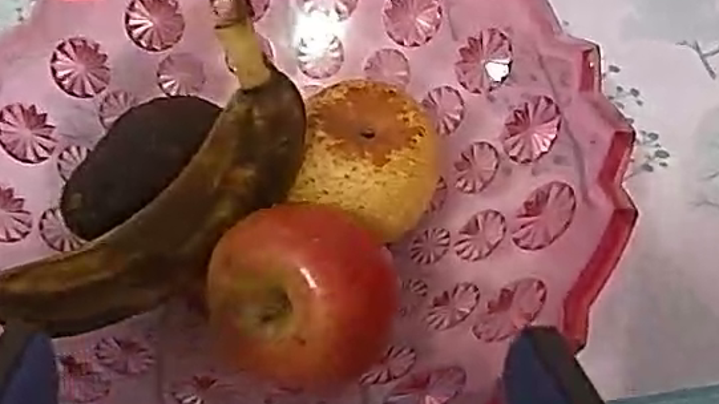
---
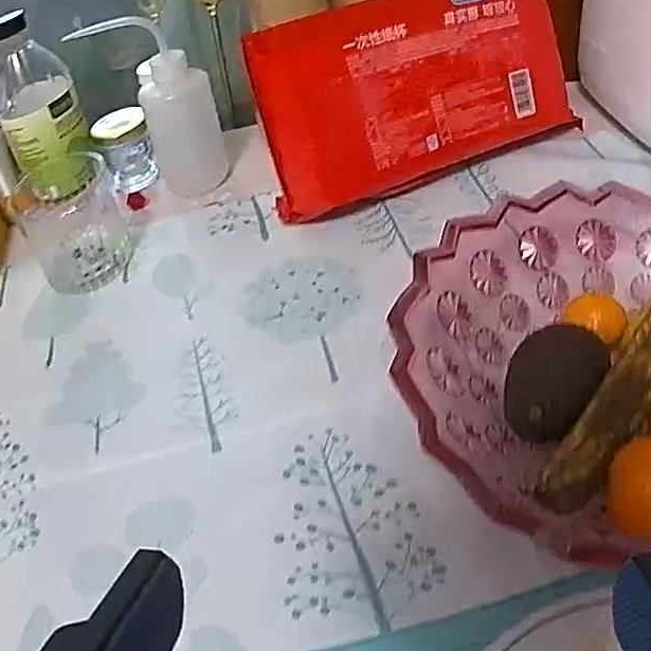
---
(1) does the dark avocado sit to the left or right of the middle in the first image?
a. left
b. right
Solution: a
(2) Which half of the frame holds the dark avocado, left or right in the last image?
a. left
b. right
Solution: b
